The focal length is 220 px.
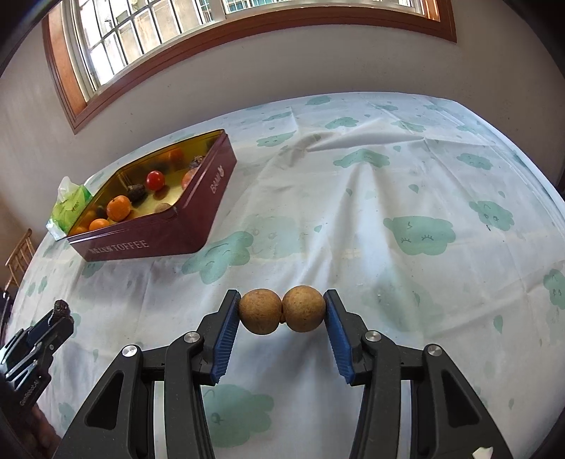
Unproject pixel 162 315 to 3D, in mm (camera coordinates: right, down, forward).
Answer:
(-94, 60, 147)

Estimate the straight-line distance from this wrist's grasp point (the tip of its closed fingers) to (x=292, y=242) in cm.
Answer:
5.4

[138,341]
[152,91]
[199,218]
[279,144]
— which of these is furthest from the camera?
[152,91]

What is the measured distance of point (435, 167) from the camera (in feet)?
0.66

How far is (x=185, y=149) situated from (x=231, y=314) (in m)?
0.28

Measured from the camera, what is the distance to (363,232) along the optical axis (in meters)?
0.16

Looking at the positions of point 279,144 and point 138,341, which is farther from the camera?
point 279,144

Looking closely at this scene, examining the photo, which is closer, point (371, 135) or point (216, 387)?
point (216, 387)

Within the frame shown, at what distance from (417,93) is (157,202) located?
78.4 cm

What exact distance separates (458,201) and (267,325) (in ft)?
0.69

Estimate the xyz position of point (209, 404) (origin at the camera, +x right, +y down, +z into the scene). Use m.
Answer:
(-0.043, 0.098, 0.098)

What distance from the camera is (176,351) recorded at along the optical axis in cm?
6.5

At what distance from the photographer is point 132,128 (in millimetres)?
595

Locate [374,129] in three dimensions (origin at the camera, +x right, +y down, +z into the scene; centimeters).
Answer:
(13.9, -16.6, 27.2)

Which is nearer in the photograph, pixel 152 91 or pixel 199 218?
pixel 199 218

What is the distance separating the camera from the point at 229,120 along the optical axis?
0.46 m

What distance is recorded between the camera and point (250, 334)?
0.413 feet

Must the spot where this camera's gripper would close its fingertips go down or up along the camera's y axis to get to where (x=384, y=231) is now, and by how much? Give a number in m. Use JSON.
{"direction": "up", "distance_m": 0.043}

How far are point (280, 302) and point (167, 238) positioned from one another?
122 mm

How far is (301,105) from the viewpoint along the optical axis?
0.42 meters

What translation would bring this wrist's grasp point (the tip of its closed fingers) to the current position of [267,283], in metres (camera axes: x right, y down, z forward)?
(-0.011, -0.006, 0.020)

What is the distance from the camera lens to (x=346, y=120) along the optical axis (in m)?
0.33

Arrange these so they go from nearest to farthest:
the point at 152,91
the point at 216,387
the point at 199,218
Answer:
the point at 216,387 → the point at 199,218 → the point at 152,91

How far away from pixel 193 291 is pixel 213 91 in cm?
64.1

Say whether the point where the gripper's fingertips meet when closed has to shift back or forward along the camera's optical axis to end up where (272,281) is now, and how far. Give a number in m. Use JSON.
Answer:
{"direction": "forward", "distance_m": 0.021}

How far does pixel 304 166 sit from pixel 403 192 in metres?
0.12

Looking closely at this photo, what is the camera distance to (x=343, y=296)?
13.1 centimetres
